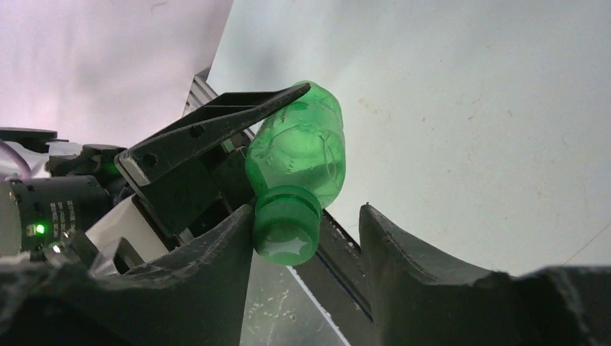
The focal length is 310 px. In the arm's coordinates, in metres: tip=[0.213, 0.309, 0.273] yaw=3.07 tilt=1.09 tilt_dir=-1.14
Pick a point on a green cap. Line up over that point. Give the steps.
Green cap: pixel (289, 210)
Spot straight below the gripper: (470, 189)
Gap right in the picture ~ 0.007 m, ignoring height (the point only appears left of the landing spot because of the viewpoint)
Gap up in the picture ~ 0.001 m
Picture right, in the arm's axes = (cos(yaw), sin(yaw)) = (cos(3.07), sin(3.07)) = (-0.997, 0.072)
Picture up, in the arm's axes = (-sin(yaw), cos(yaw)) = (-0.072, -0.997)
Move = gap right * picture right + gap up * picture up = 0.007 * (-0.997, 0.072) + 0.001 * (-0.072, -0.997) = (-0.007, 0.000) m
Goal = tip + move = (0.213, 0.309) + (-0.007, 0.000) = (0.206, 0.309) m
Distance to move = sqrt((-0.007)**2 + 0.000**2) = 0.007 m
Already lined up (within 0.02 m)? 0.007 < 0.02, so yes
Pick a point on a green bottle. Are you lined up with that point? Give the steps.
Green bottle: pixel (295, 158)
Spot straight below the gripper: (470, 189)
Gap right in the picture ~ -0.018 m
Gap up in the picture ~ 0.027 m
Picture right, in the arm's axes = (cos(yaw), sin(yaw)) = (cos(3.07), sin(3.07)) = (-0.997, 0.072)
Picture up, in the arm's axes = (-sin(yaw), cos(yaw)) = (-0.072, -0.997)
Move = gap right * picture right + gap up * picture up = -0.018 * (-0.997, 0.072) + 0.027 * (-0.072, -0.997) = (0.016, -0.028) m
Goal = tip + move = (0.213, 0.309) + (0.016, -0.028) = (0.229, 0.281) m
Distance to move = sqrt(0.016**2 + (-0.028)**2) = 0.032 m
Lined up (within 0.02 m)? 0.032 >= 0.02, so no
